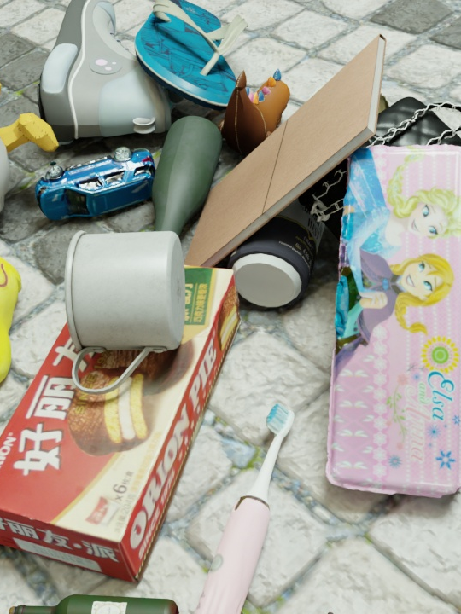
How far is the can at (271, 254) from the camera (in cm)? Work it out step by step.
Opposite edges: (240, 296), (325, 225)
True size: about 9.1 cm
Apparent size = sqrt((325 - 240)^2 + (296 - 225)^2) = 111 px
Focal length: about 780 px
Distance from the camera = focal length * true size / apparent size = 780 * 9.1 / 111 = 63.9 cm
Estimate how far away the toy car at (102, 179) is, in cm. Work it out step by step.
Opposite edges: (35, 198), (155, 171)
True size: about 11.8 cm
Apparent size = sqrt((155 - 35)^2 + (198 - 171)^2) = 123 px
Distance from the camera = focal length * true size / apparent size = 780 * 11.8 / 123 = 74.8 cm
